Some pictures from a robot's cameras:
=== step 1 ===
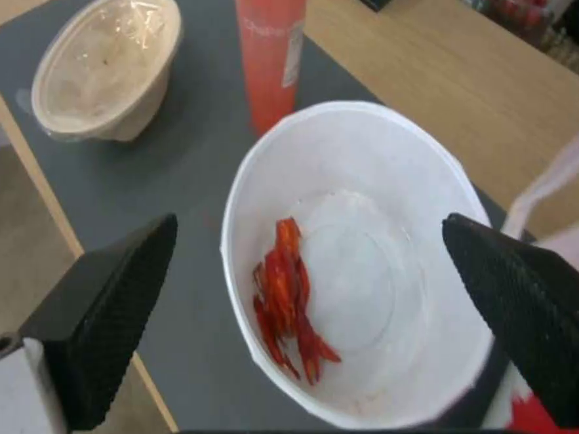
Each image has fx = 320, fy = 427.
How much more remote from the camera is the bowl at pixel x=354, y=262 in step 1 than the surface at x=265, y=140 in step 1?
5.2 cm
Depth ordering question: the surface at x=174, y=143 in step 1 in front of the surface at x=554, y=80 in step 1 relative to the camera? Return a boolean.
true
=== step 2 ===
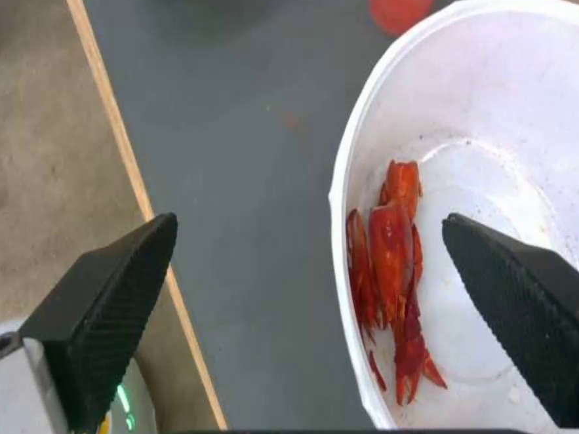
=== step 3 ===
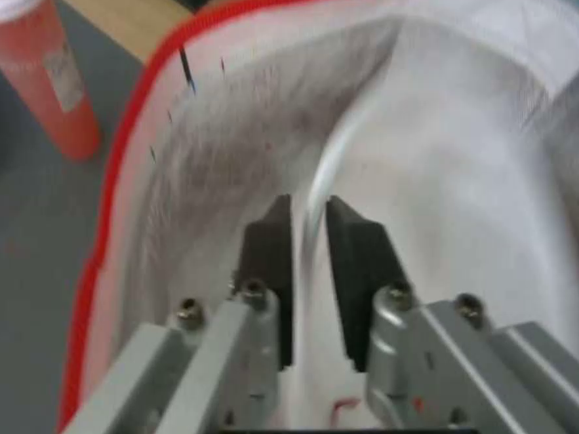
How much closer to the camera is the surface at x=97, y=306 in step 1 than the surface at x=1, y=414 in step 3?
24.6 cm
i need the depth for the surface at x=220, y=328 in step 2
23.0 cm
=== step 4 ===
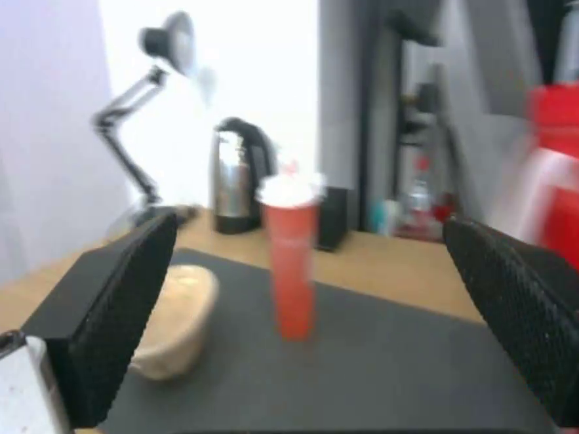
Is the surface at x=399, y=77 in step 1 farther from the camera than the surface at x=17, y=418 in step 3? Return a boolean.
true
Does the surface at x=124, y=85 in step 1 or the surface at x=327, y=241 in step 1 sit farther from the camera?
the surface at x=124, y=85 in step 1
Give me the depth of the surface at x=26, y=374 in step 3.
33.8 cm
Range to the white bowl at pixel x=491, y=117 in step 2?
24.8 cm
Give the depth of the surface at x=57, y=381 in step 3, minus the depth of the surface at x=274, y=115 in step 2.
6.7 cm
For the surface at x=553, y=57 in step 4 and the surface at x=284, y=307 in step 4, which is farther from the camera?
the surface at x=553, y=57 in step 4
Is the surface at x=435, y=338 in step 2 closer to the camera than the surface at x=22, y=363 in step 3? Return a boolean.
true
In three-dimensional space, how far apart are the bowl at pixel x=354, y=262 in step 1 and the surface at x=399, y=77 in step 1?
26.2 cm
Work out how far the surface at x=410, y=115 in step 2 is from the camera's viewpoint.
23.2 cm
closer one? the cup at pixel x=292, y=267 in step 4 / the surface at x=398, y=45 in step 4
the cup at pixel x=292, y=267 in step 4
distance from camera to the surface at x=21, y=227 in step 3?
40.0 cm
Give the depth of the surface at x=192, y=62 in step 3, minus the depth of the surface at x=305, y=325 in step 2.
-8.2 cm
